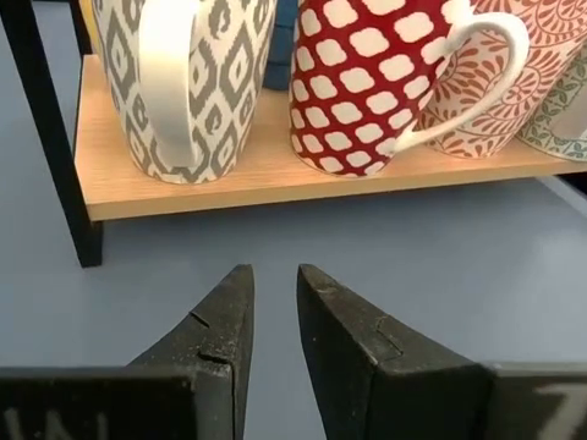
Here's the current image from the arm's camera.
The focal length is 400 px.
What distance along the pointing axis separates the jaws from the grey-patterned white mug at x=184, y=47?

~2.4 inches

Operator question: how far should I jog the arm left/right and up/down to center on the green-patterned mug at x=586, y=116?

right 7.9 inches, up 1.1 inches

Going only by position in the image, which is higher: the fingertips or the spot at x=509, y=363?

the fingertips

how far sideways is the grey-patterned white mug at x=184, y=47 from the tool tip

left 1.3 inches

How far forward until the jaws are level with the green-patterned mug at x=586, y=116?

~6.1 inches

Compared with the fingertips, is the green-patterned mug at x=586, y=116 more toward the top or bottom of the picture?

top

